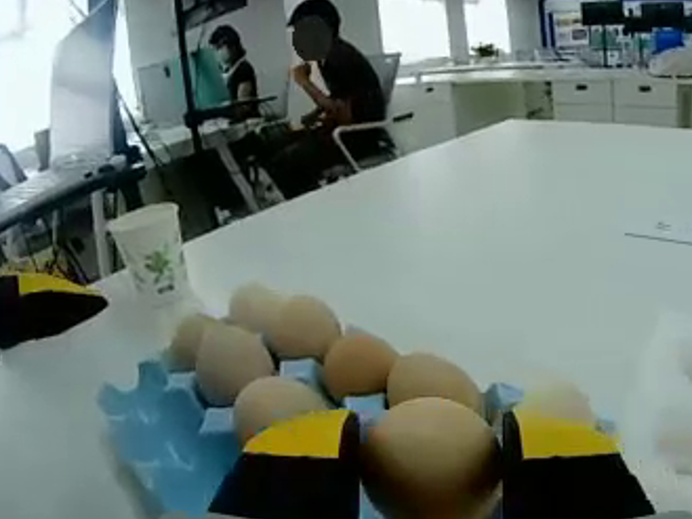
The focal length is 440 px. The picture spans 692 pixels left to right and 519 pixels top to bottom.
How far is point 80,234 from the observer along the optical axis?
1851 millimetres

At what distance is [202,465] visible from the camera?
0.18m

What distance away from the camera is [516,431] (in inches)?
3.59

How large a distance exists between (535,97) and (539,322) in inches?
142.83

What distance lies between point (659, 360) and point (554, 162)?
50.6 centimetres

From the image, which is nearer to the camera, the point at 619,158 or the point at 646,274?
the point at 646,274

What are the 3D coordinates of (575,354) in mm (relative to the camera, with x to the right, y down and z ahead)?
(134, 61, 237)

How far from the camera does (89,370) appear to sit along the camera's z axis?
0.31 metres

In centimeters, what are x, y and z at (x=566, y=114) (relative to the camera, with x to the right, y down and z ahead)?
(130.8, -86.3, 231.4)

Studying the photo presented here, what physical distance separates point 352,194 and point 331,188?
0.06 meters

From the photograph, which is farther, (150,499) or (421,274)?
(421,274)

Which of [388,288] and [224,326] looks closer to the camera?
[224,326]

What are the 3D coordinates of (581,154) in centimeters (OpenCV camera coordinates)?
(37.2, -16.4, 61.9)

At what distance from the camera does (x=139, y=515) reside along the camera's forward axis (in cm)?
17.8

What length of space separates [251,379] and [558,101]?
106.12 inches

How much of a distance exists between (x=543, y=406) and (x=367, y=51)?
15.149ft

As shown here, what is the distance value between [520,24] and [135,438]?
21.937 feet

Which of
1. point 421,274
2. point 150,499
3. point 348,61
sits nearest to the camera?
point 150,499

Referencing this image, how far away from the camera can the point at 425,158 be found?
754 millimetres

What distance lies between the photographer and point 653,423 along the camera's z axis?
137 millimetres

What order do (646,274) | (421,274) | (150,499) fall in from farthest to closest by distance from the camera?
(421,274) → (646,274) → (150,499)

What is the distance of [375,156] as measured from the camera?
2068mm

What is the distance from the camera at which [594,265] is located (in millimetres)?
320
